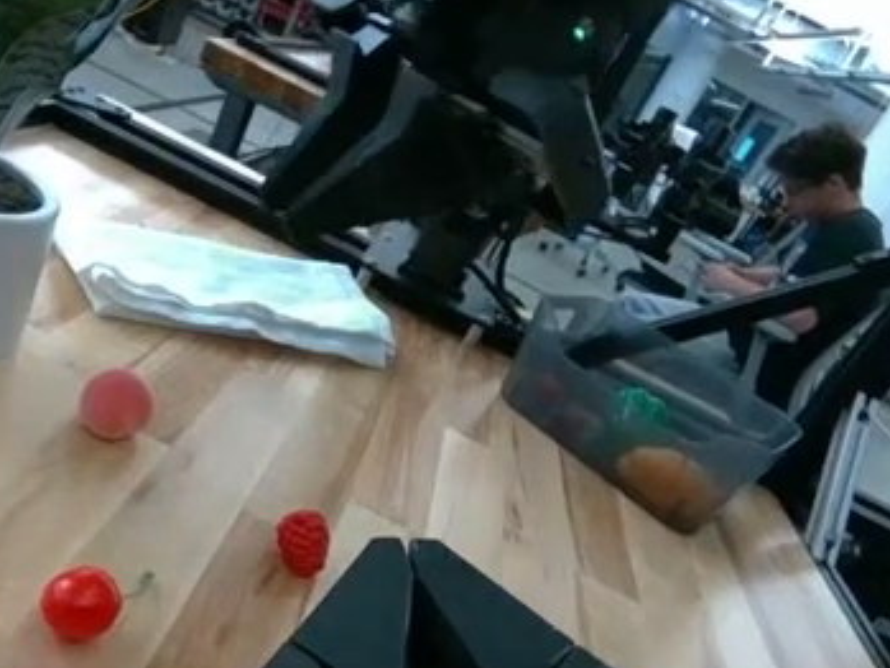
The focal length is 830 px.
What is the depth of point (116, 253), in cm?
51.3
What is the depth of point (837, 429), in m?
0.707
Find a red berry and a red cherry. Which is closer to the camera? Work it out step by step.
Red berry: at (302, 531), depth ~ 35.5 cm
Red cherry: at (80, 600), depth ~ 26.8 cm
Compare the depths: 26.8 < 35.5
Closer to the camera: red cherry
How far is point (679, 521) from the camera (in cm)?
58.2
